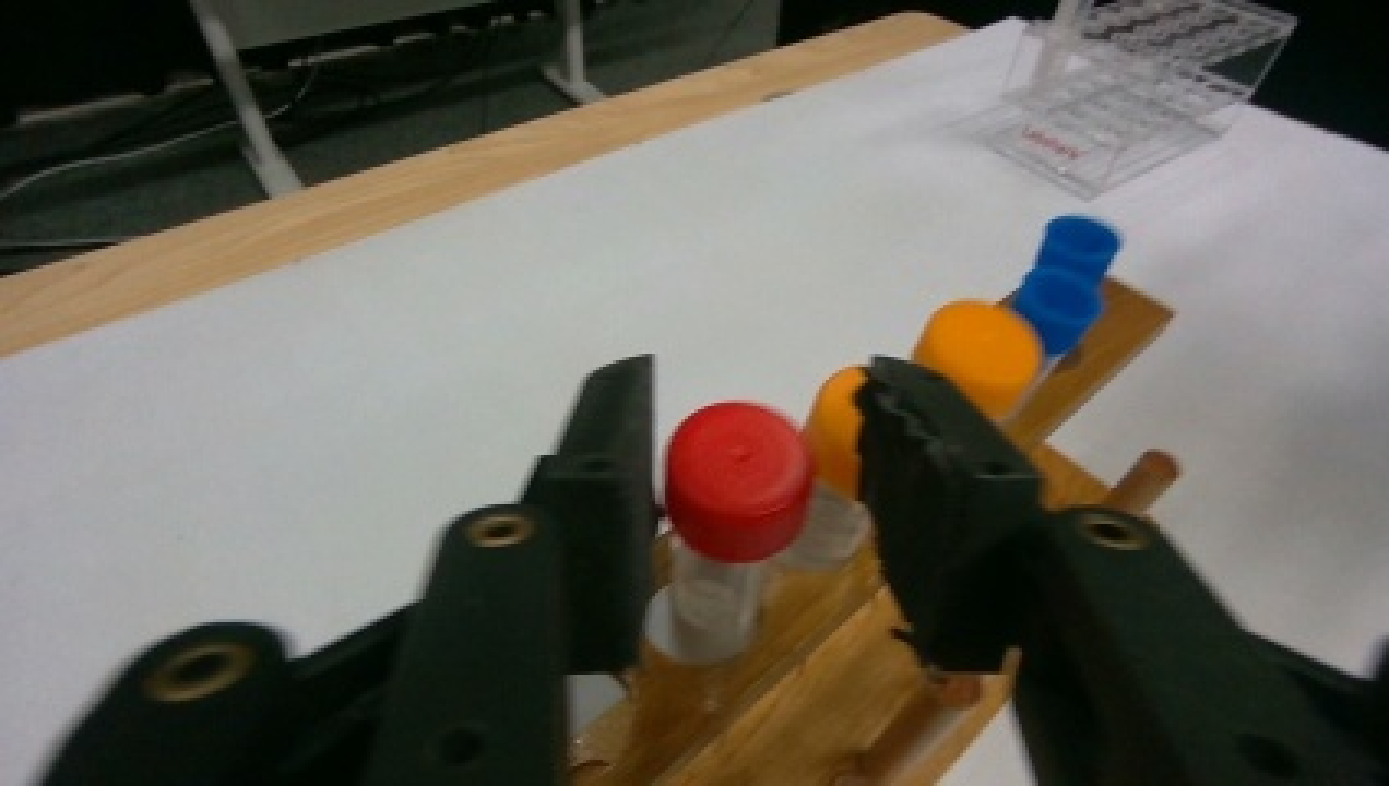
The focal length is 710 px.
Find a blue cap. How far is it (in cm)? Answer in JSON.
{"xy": [1059, 302], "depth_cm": 14.5}
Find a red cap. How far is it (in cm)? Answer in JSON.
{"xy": [738, 469], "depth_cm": 8.5}
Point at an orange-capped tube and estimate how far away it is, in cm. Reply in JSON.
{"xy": [977, 345], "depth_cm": 12.5}
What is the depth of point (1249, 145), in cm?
46.3
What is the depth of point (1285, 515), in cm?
25.9
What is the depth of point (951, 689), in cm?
14.4
